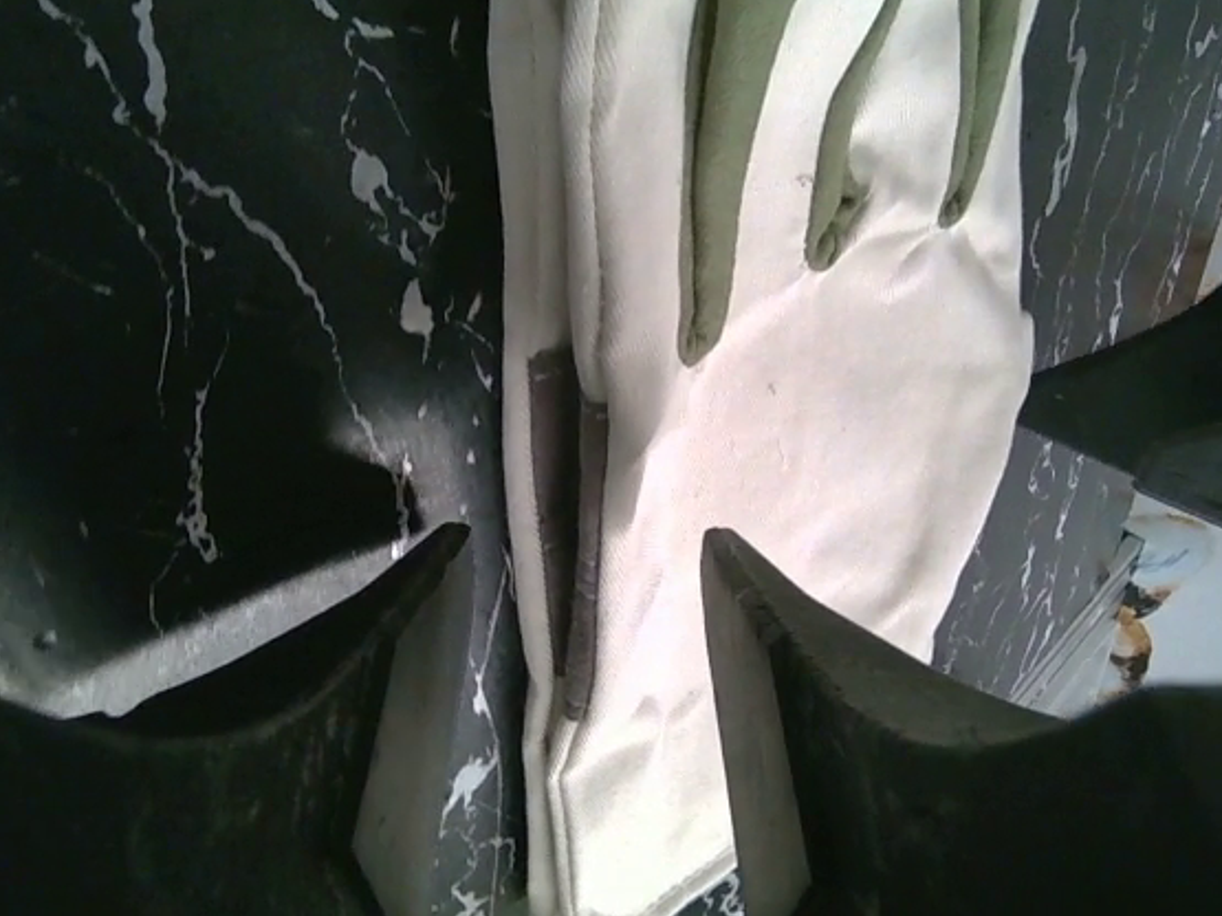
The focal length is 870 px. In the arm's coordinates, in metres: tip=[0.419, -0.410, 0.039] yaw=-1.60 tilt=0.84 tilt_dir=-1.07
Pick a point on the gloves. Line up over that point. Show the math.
Gloves: pixel (828, 340)
Where the gripper would land: (582, 540)
Gap right in the picture ≈ 0.065 m
Gap up in the picture ≈ 0.021 m
Picture right, in the arm's axes = (cos(yaw), sin(yaw)) = (cos(-1.60), sin(-1.60)) = (-0.029, -1.000)
Picture up, in the arm's axes = (-sin(yaw), cos(yaw)) = (1.000, -0.029)
Move = gap right × picture right + gap up × picture up = 0.065 × (-0.029, -1.000) + 0.021 × (1.000, -0.029) = (0.019, -0.066) m
Goal = tip + move = (0.419, -0.410) + (0.019, -0.066) = (0.438, -0.476) m
Length of the move = √(0.019² + (-0.066)²) = 0.069 m
Lined up already (within 0.02 m)? 0.069 ≥ 0.02, so no
